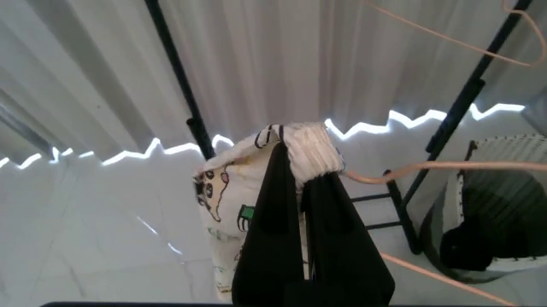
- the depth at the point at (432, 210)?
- 112 cm
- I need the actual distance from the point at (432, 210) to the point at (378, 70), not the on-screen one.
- 67 cm
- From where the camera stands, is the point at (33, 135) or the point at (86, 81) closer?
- the point at (86, 81)
